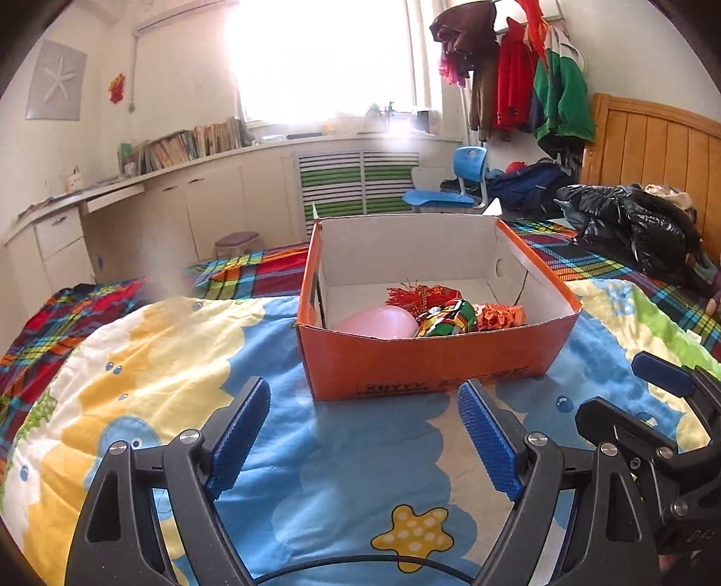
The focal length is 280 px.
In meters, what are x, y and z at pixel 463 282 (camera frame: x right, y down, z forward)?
(0.136, -0.029, 0.355)

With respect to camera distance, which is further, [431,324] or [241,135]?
[241,135]

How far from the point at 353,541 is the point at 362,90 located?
2273 mm

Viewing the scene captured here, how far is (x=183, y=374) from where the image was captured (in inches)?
9.02

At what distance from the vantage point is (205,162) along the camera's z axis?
4.625 ft

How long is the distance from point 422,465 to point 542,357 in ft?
0.441

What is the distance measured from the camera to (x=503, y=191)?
108.0 cm

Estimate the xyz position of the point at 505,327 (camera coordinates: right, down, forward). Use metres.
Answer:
(0.121, 0.018, 0.210)

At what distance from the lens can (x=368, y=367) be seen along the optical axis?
187 millimetres

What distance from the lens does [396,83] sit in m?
1.659

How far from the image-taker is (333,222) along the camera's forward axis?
30.5cm

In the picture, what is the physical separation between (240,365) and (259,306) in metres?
0.096

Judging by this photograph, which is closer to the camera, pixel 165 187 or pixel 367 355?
pixel 367 355

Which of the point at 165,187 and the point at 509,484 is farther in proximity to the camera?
the point at 165,187

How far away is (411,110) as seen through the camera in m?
1.749

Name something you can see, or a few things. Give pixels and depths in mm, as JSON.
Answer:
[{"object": "pale pink balloon", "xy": [378, 321], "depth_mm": 245}, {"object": "orange paper frill", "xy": [500, 315], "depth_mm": 214}, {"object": "red tasselled ornament", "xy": [417, 295], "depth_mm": 296}, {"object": "shiny green-and-yellow foil packet", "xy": [448, 320], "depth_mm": 193}]

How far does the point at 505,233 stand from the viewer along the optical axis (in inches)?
11.47

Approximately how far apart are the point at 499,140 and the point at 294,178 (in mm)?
1330
